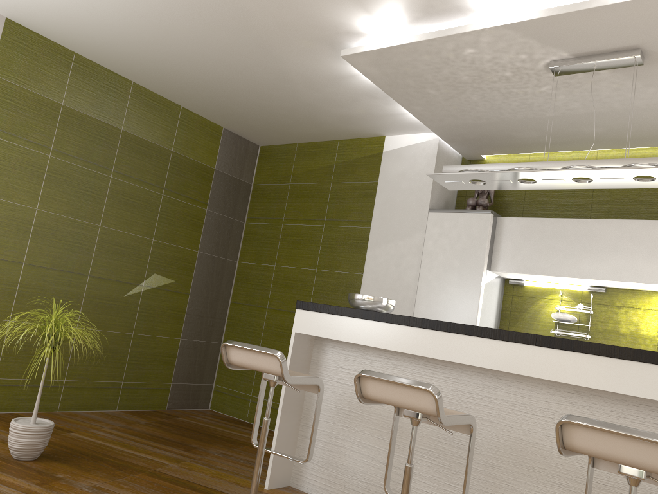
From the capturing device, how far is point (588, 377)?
97.7 inches

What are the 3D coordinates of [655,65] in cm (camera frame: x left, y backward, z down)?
(-175, -306, -97)

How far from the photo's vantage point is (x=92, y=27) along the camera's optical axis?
395cm

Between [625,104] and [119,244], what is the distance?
3.92 meters

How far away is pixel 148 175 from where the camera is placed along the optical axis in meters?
4.99

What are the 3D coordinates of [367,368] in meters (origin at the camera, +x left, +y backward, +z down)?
(-0.23, -3.39, 0.72)

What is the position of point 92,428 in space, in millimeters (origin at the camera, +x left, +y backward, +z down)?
(1713, -4121, 1313)

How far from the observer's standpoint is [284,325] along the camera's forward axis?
533 centimetres

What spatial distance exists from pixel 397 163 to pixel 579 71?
77.6 inches

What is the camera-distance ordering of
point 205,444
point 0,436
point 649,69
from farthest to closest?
point 205,444
point 0,436
point 649,69

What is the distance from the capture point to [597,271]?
155 inches

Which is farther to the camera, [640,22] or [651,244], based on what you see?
[651,244]

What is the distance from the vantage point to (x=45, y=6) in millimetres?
3747

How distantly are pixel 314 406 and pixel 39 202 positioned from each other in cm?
256

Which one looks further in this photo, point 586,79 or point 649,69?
point 586,79

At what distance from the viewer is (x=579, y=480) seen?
8.53ft

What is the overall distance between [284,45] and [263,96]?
98 cm

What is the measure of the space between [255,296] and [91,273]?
1.59 m

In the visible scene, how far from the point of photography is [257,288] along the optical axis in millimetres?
5640

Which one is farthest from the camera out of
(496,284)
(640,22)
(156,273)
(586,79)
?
(156,273)

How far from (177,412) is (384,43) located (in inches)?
147

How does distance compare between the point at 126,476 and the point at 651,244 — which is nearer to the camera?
the point at 126,476

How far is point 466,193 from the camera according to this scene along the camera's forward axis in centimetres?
502
